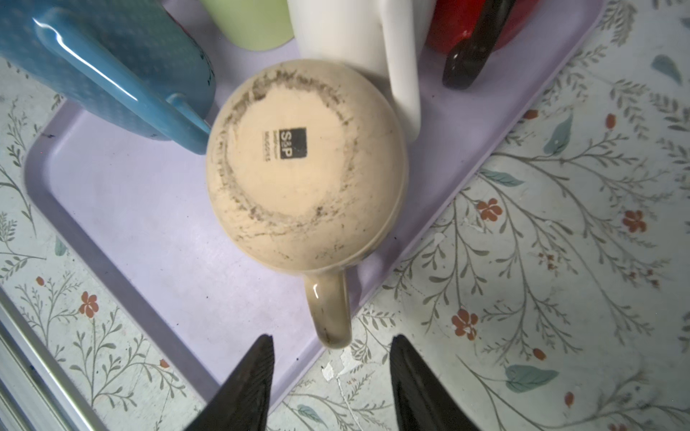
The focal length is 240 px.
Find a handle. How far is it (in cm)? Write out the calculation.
Position in the image: (324, 286)
Opposite edges: (311, 313), (349, 307)
Apparent size = √((349 - 311)² + (313 - 307)²) = 38 px
Physical size ≈ 1.8 cm
Depth = focal length × physical size / apparent size = 240 × 1.8 / 38 = 11.4 cm
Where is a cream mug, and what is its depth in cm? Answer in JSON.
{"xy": [307, 154], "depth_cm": 9.0}
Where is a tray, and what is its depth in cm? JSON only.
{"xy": [116, 187], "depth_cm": 19.5}
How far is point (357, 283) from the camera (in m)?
0.17
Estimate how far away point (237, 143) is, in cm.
9.3
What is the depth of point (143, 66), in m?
0.14
